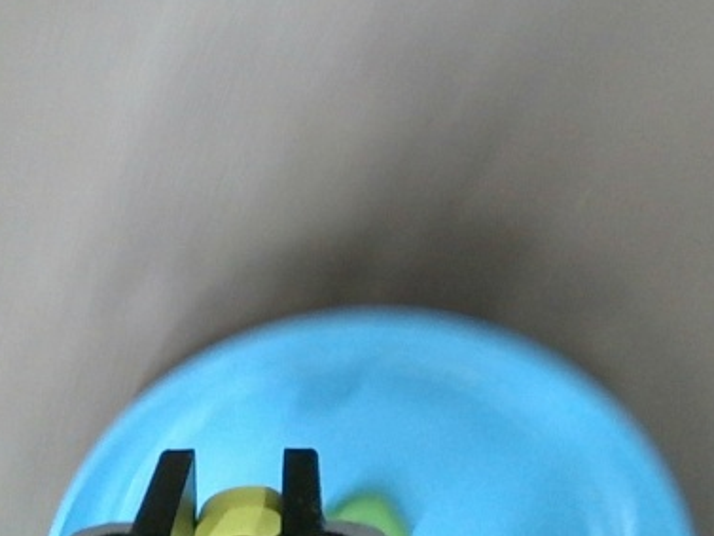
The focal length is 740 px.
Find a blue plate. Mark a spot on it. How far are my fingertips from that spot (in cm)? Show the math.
Where the fingertips would meet: pixel (236, 492), depth ≈ 16.4 cm
Blue plate: pixel (500, 453), depth ≈ 22.4 cm
Forward = object depth - fingertip depth = 22.4 - 16.4 = 6.0 cm
Right of the fingertips ≈ 7.7 cm
Down from the fingertips ≈ 1.1 cm
Distance = √(forward² + right² + down²) = √(6.0² + 7.7² + 1.1²) = 9.8 cm
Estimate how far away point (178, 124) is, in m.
0.220
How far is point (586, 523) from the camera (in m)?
0.224
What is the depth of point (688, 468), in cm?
23.4
